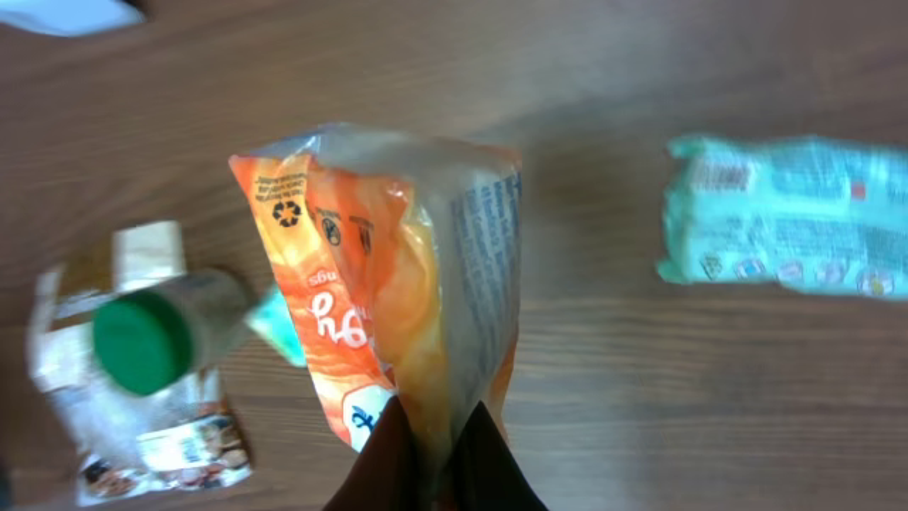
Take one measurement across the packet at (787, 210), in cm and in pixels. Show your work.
Actual span: about 7.2 cm
Edges: (782, 285), (793, 139)
Span in the image = sqrt((793 - 782)^2 + (285 - 139)^2) = 146 px
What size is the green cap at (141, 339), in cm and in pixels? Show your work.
Actual span: about 6.2 cm
Edges: (120, 297), (165, 387)
Span in the image = sqrt((165 - 120)^2 + (387 - 297)^2) = 101 px
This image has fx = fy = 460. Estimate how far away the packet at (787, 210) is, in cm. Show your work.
Depth = focal length * actual span / span in the image = 460 * 7.2 / 146 = 22.7 cm
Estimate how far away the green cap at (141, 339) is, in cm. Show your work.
Depth = focal length * actual span / span in the image = 460 * 6.2 / 101 = 28.2 cm
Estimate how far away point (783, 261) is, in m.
0.227
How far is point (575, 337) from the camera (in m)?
0.291
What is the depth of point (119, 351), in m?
0.287
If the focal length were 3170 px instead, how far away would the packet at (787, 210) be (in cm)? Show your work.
Depth = focal length * actual span / span in the image = 3170 * 7.2 / 146 = 156.3 cm
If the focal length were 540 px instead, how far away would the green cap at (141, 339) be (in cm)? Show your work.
Depth = focal length * actual span / span in the image = 540 * 6.2 / 101 = 33.1 cm
